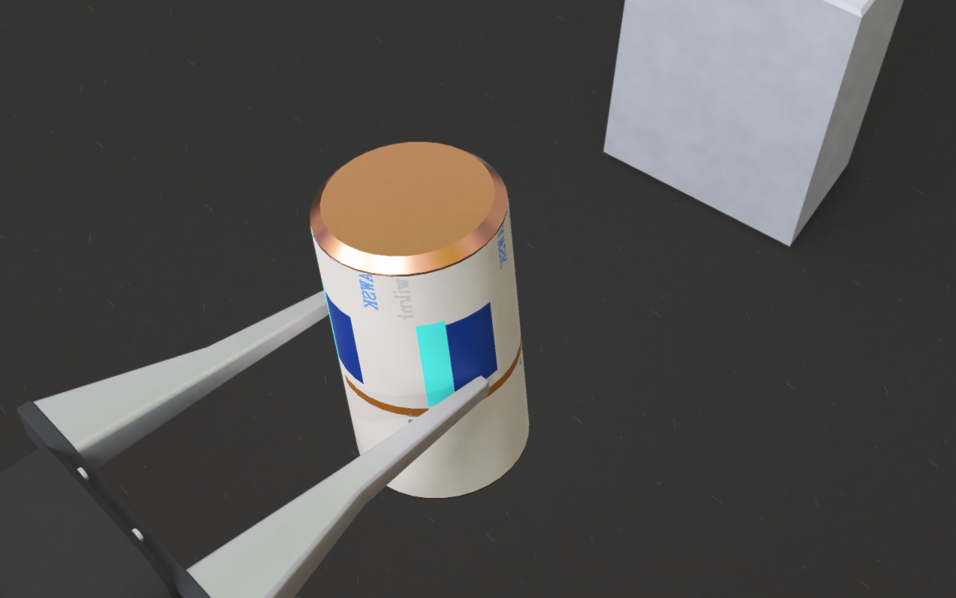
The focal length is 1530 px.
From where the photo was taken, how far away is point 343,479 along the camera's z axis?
492 mm

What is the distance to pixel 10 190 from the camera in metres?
1.68

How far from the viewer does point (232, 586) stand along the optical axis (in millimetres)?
462

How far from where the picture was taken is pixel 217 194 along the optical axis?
66.50 inches

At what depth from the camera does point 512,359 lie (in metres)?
0.54

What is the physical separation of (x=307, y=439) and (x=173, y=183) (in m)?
0.37

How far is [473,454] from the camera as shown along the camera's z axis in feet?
1.80

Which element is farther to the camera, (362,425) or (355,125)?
(355,125)

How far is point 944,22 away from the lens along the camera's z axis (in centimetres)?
188.2

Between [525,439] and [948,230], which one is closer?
[525,439]

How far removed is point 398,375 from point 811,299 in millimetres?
1176

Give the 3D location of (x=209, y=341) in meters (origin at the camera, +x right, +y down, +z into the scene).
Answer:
(-0.277, 0.044, 1.574)

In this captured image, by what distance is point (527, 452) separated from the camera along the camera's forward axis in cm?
150.8

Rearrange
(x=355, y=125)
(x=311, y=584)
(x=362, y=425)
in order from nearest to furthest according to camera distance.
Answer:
1. (x=362, y=425)
2. (x=311, y=584)
3. (x=355, y=125)

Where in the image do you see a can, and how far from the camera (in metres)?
(425, 307), 0.493 metres

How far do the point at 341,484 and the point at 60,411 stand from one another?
10.5cm

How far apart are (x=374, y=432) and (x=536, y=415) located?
99.4 cm

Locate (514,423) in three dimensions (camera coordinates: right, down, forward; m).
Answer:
(0.013, 0.045, 0.557)
